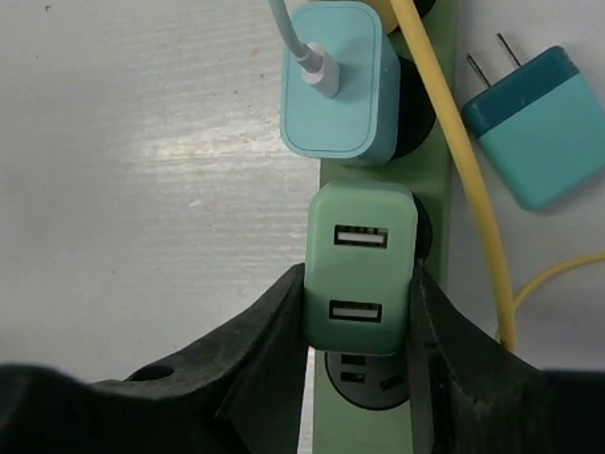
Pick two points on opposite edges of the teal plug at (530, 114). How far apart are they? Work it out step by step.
Physical size ~ 4.0 cm
Endpoints: (482, 146), (584, 80)
Size in pixels = sqrt((584 - 482)**2 + (146 - 80)**2) = 121 px
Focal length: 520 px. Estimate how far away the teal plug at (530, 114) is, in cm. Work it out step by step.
Depth = focal length * physical size / size in pixels = 520 * 4.0 / 121 = 17.2 cm
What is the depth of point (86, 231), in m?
0.238
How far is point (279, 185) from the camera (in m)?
0.221
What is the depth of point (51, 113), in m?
0.240
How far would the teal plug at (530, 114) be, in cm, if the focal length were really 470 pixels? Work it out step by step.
Depth = focal length * physical size / size in pixels = 470 * 4.0 / 121 = 15.5 cm
